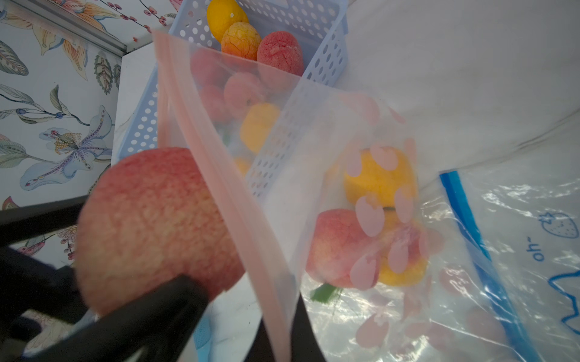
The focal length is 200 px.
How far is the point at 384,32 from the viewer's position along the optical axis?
0.247 metres

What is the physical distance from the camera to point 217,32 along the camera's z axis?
1.002 feet

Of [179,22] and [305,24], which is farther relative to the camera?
[179,22]

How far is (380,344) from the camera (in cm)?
21.4

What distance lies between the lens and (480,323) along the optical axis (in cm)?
18.9

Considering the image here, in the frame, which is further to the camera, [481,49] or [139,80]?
[139,80]

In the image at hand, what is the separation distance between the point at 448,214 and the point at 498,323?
9.5 centimetres

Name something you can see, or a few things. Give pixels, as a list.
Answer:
- pink zipper strip (219,188)
- zip-top bag (314,131)
- yellow fruit (377,178)
- reddish fruit (332,247)

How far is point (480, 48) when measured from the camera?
0.671 feet

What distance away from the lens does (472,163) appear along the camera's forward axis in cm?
20.0

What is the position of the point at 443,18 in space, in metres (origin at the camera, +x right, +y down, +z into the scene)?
(0.176, -0.158, 0.221)

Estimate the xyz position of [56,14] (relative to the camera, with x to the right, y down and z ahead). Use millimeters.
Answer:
(-504, -329, 449)

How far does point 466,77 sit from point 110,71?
2.565ft

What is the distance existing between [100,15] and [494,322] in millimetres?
829

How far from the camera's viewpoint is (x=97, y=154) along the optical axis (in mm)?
553

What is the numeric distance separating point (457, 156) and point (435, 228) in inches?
2.84

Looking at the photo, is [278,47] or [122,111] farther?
[122,111]

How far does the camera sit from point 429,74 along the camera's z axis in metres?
0.223
